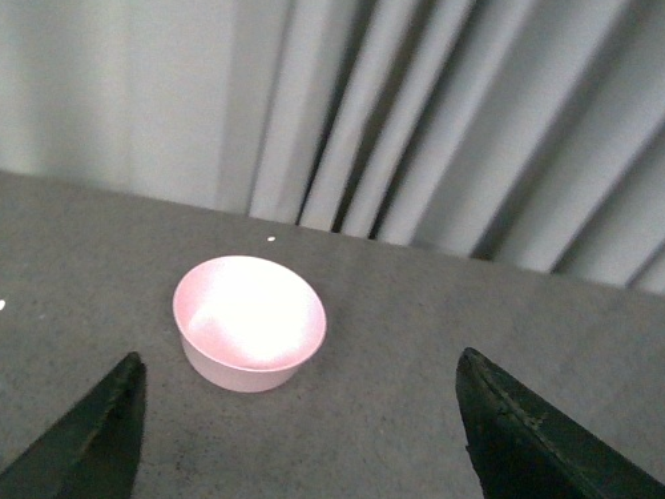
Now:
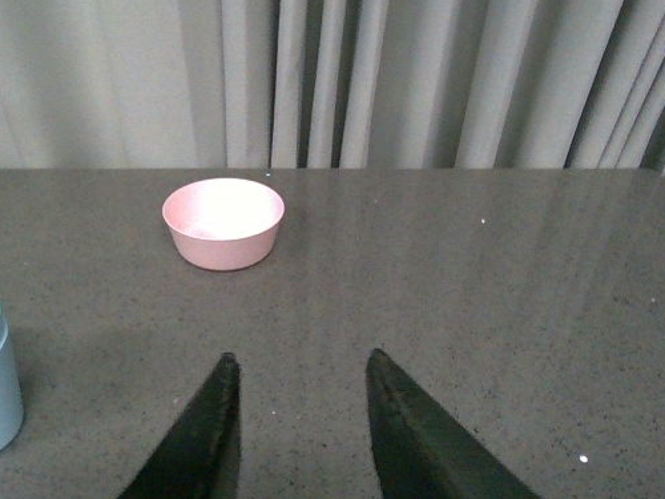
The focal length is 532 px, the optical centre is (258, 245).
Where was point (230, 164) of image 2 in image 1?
[254, 213]
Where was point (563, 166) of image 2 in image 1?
[626, 285]
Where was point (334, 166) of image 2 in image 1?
[373, 237]
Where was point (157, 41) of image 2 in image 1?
[197, 59]
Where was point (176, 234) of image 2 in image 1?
[187, 343]
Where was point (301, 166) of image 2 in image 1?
[335, 230]
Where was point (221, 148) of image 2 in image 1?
[247, 194]
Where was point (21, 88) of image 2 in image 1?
[14, 78]
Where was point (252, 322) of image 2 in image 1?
[268, 487]
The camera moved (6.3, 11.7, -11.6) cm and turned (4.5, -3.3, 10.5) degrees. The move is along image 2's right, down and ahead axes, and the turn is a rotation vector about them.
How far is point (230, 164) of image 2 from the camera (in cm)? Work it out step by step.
Same point in image 1: (254, 213)
Lens distortion: small
With the camera's turn undone = (254, 213) rotated by (-4.5, 3.3, -10.5) degrees = (283, 253)
Parallax in y = 253 − 164 = 89 px
Pixels from centre = 253 − 245 = 8 px
Depth = (focal length × move down − pixels from centre × move ahead) ÷ parallax = (532 × 11.7 − 8 × (-11.6)) ÷ 89 = (6224.4 − (-92.8)) ÷ 89 = 6317.2 ÷ 89 = 71.0 cm
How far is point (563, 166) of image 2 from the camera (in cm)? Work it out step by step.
Same point in image 1: (626, 285)
Lens distortion: small
With the camera's turn undone = (626, 285) rotated by (-4.5, 3.3, -10.5) degrees = (680, 256)
Parallax in x = 680 − 563 = 117 px
Pixels from centre = 680 − 258 = 422 px
Depth = (focal length × move right − pixels from centre × move ahead) ÷ parallax = (532 × 6.3 − 422 × (-11.6)) ÷ 117 = (3351.6 − (-4895.2)) ÷ 117 = 8246.8 ÷ 117 = 70.5 cm
